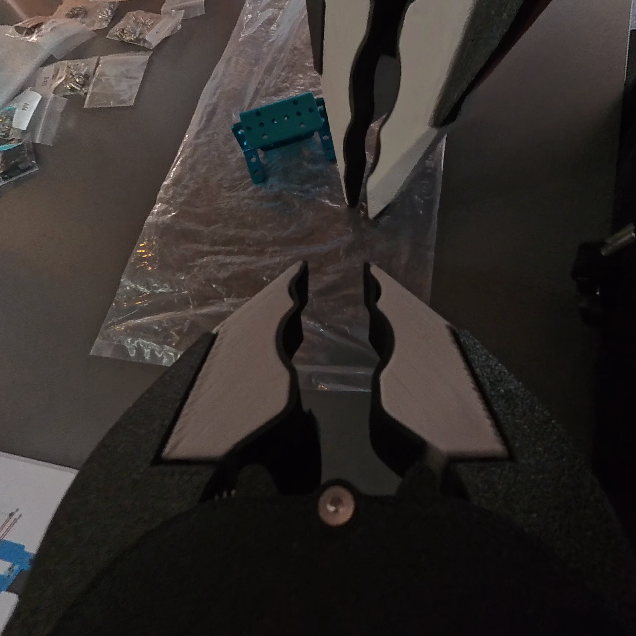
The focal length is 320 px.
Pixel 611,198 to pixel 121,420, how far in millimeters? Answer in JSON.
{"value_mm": 239}
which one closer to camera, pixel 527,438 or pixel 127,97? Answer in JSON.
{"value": "pixel 527,438"}
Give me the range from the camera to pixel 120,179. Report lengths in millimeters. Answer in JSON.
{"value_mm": 220}
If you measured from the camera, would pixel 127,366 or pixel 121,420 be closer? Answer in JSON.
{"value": "pixel 121,420"}
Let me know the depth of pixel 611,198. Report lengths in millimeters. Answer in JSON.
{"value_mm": 162}
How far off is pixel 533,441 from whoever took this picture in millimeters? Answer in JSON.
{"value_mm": 64}
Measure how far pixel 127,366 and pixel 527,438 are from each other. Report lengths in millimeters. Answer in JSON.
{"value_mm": 184}
